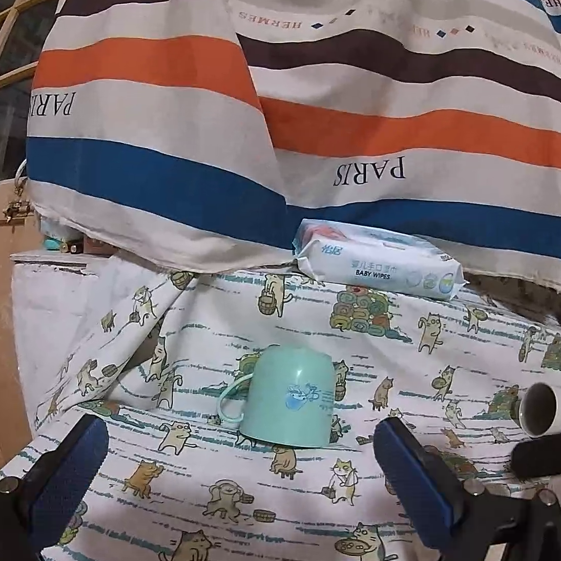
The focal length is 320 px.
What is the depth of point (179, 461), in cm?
25.0
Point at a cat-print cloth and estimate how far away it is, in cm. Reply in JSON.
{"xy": [210, 538], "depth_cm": 17.5}
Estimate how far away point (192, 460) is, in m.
0.253
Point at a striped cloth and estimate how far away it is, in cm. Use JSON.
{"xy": [199, 119], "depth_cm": 25.8}
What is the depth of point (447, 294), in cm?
31.8
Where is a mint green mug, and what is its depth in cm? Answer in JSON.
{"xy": [290, 401], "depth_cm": 26.9}
